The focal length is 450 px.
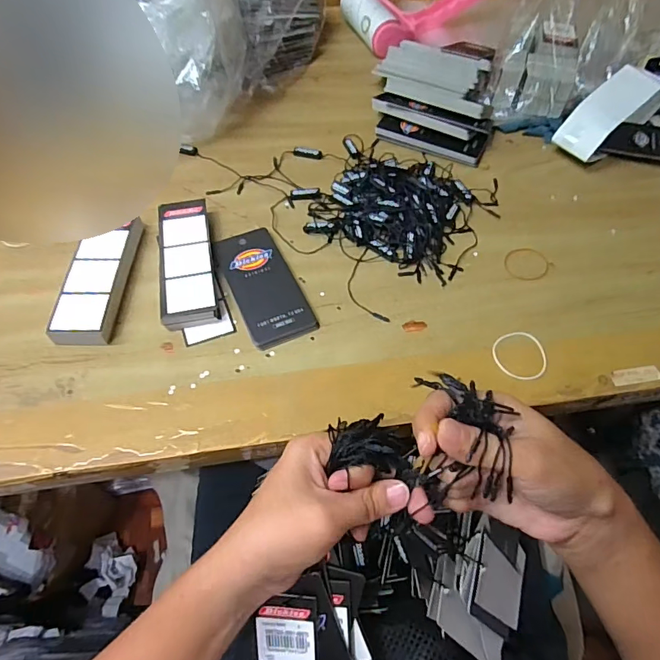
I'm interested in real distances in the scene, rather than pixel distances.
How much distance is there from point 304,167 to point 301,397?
246mm

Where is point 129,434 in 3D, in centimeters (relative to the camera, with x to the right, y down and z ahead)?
(-13.1, 6.9, 29.8)

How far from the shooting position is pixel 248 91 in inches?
19.12

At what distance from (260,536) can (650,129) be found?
1.782 feet

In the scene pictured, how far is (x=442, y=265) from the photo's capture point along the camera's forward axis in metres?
0.379

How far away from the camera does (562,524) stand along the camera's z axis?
22.7cm

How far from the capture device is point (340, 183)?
425 mm

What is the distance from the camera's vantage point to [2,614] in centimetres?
75.6

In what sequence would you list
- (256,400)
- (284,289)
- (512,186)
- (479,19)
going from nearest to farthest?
1. (256,400)
2. (284,289)
3. (512,186)
4. (479,19)

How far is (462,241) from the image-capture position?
1.300 feet

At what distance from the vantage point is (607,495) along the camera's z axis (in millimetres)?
219

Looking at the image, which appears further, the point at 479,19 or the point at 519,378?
the point at 479,19

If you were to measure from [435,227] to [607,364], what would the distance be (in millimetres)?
173

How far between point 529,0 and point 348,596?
1.931ft

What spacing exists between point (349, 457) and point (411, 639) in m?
0.154

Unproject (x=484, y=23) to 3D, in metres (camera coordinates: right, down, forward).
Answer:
(0.194, -0.384, 0.578)

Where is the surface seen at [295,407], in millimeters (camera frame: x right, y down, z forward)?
(-23, 54, 311)

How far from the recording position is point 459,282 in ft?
1.223

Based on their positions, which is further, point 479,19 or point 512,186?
point 479,19

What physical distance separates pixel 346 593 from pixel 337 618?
0.015 metres

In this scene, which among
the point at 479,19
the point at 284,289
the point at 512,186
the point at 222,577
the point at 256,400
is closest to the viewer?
the point at 222,577

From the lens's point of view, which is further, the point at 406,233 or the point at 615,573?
the point at 406,233

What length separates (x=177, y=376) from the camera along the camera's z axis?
0.322 m
